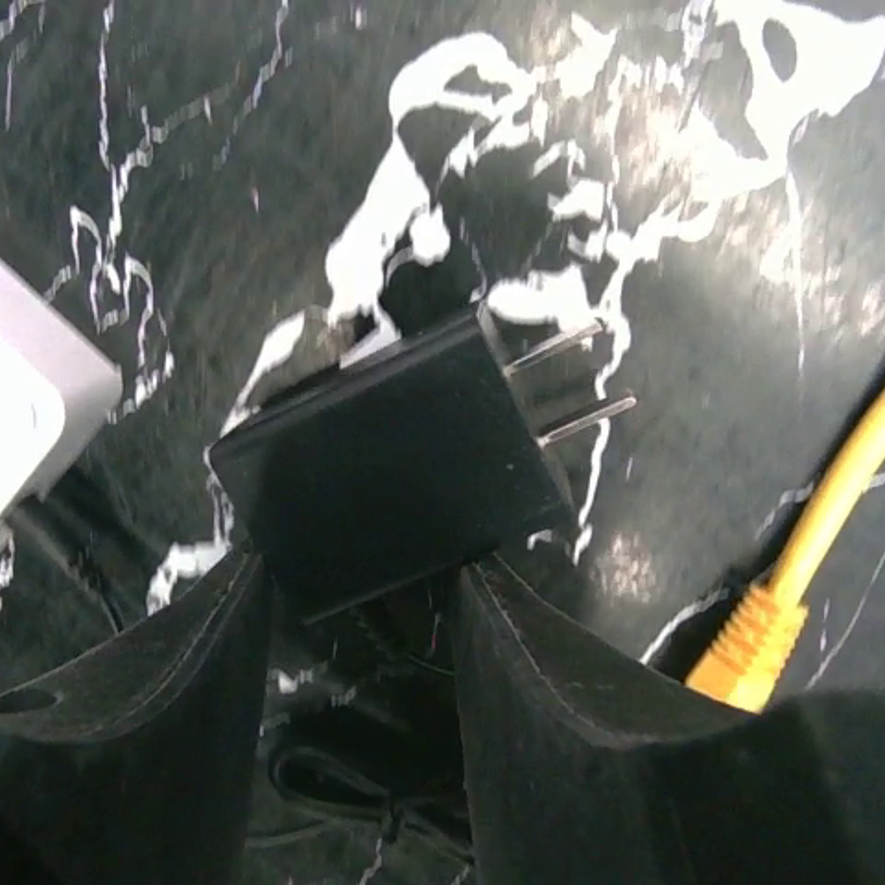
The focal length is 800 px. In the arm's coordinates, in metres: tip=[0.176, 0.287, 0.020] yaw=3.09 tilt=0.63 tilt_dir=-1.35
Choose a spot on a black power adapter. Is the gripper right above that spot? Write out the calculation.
Black power adapter: pixel (389, 463)
Spot straight below the gripper: (328, 545)
Offset right in the picture ≈ 0.014 m
Offset up in the picture ≈ 0.022 m
Picture right, in the arm's axes = (cos(yaw), sin(yaw)) = (cos(3.09), sin(3.09)) = (-0.999, 0.052)
Picture up, in the arm's axes = (-sin(yaw), cos(yaw)) = (-0.052, -0.999)
Move = offset right × picture right + offset up × picture up = 0.014 × (-0.999, 0.052) + 0.022 × (-0.052, -0.999) = (-0.015, -0.021) m
New position = tip + move = (0.176, 0.287) + (-0.015, -0.021) = (0.161, 0.266) m
Length of the move = √((-0.015)² + (-0.021)²) = 0.026 m
Lined up (within 0.02 m)? 0.026 ≥ 0.02, so no
